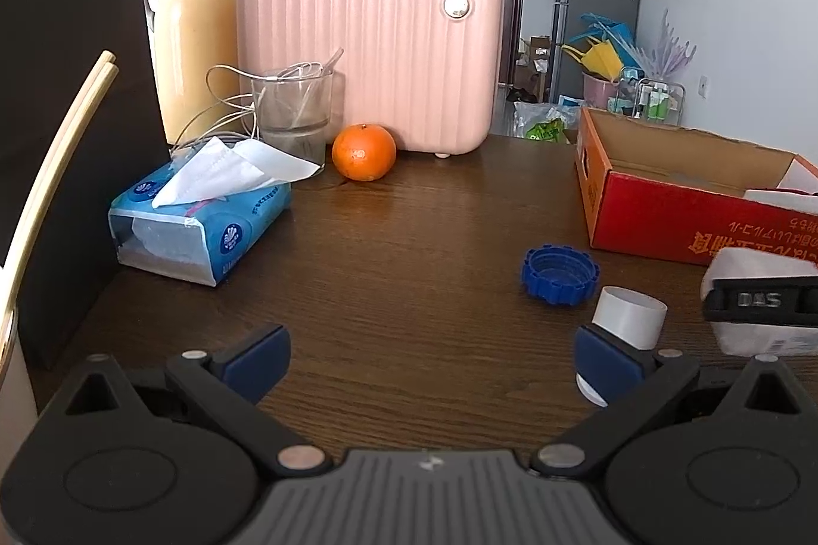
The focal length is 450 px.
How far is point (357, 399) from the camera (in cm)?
21.0
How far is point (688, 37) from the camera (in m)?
1.735
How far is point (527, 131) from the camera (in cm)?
256.2
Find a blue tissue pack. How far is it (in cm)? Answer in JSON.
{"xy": [203, 227], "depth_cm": 25.4}
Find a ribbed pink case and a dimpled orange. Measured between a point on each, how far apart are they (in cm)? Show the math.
Ribbed pink case: pixel (370, 38), depth ≈ 43.3 cm
Dimpled orange: pixel (364, 152), depth ≈ 41.6 cm
Offset in the image plane ≈ 12.4 cm
Depth offset = 43.3 - 41.6 = 1.7 cm
Straight-line distance = √(offset in the image plane² + depth offset²) = √(12.4² + 1.7²) = 12.5 cm
